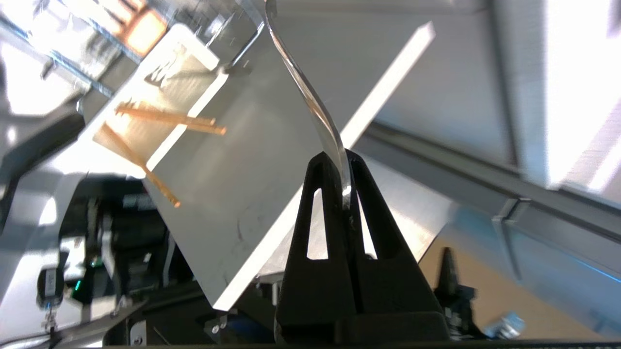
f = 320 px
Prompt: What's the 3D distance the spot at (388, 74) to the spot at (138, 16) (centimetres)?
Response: approximately 25.7 centimetres

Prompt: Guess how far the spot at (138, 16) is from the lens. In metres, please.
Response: approximately 0.317 metres

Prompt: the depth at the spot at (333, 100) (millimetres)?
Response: approximately 264 millimetres

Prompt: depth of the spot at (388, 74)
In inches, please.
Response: approximately 9.6 inches

